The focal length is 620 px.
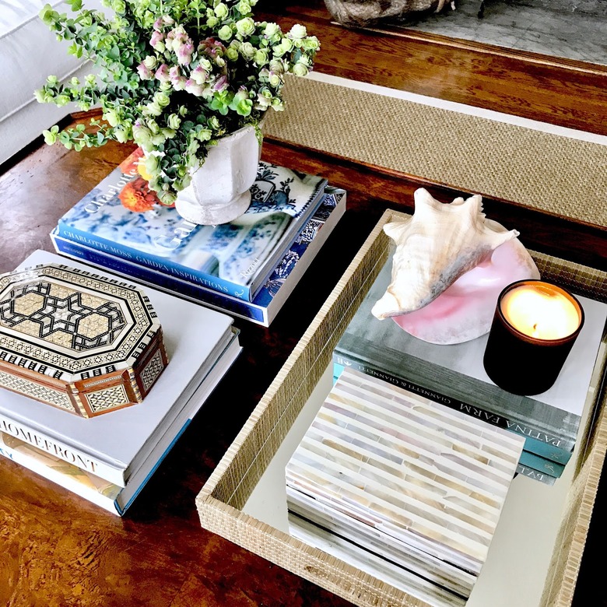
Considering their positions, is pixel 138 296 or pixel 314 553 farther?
pixel 138 296

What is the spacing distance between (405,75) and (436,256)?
39.8 inches

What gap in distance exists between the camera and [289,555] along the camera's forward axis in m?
0.47

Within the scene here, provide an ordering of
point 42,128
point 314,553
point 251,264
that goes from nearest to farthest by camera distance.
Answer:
point 314,553 → point 251,264 → point 42,128

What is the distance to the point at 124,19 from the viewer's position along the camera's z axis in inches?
21.5

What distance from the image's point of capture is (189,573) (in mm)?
497

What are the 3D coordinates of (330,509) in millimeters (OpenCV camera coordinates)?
(21, 162, 484)

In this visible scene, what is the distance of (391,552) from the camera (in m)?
0.48

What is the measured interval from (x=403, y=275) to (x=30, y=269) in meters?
0.34

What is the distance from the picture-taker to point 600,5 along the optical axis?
2.29 metres

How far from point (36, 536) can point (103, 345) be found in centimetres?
17

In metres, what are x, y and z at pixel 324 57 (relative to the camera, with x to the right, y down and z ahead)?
(0.05, -0.60, 1.50)

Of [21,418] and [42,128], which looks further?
[42,128]

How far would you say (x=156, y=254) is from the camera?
26.6 inches

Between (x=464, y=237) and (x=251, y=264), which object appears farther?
(x=251, y=264)

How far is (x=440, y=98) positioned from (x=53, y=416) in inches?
41.6

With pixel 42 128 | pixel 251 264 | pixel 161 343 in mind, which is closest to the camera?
pixel 161 343

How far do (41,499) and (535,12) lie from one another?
240 centimetres

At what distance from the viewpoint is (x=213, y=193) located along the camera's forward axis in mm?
664

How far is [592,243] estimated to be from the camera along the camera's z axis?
0.75 meters

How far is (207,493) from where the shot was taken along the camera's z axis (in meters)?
0.48

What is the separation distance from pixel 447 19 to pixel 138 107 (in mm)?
1980

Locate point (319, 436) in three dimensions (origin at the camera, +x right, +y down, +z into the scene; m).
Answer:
(0.01, 0.11, 0.50)
